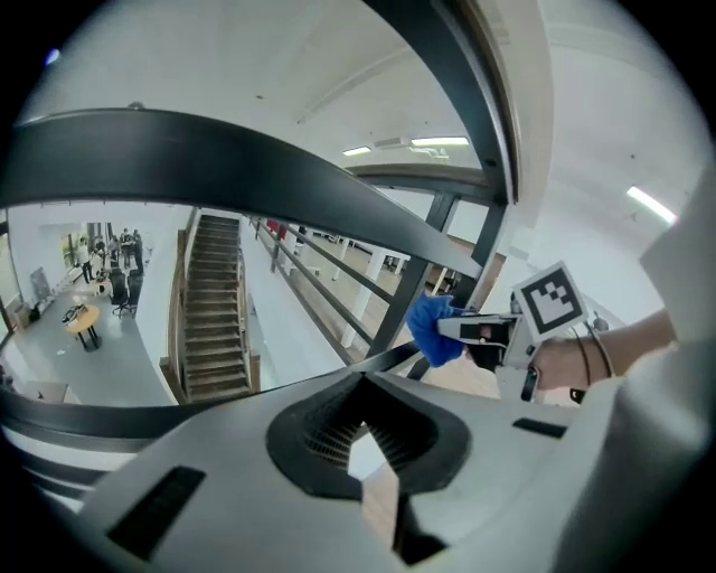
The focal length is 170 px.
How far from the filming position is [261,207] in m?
0.142

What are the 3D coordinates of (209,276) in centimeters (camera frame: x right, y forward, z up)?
(-371.2, 330.9, 28.3)

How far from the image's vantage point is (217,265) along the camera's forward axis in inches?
139.33

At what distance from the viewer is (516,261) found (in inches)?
111.37

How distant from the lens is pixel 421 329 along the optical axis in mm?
268

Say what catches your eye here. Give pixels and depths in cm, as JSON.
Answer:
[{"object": "cloth", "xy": [433, 328], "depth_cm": 25.9}]

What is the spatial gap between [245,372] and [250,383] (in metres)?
0.256

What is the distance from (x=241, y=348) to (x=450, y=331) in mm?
4190

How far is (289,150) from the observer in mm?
137

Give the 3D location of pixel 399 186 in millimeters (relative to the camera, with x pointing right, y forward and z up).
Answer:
(131, 524, 353)

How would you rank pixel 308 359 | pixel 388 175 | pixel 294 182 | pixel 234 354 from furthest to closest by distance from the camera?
pixel 234 354 > pixel 308 359 > pixel 388 175 > pixel 294 182

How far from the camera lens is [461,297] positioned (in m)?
0.368

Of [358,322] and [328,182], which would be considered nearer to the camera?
[328,182]

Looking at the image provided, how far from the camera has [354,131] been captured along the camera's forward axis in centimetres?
389.7

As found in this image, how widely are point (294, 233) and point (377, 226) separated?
1205 mm

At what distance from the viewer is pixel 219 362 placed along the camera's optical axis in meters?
2.730

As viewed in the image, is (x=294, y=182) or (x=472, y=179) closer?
(x=294, y=182)

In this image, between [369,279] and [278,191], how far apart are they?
19.84 inches
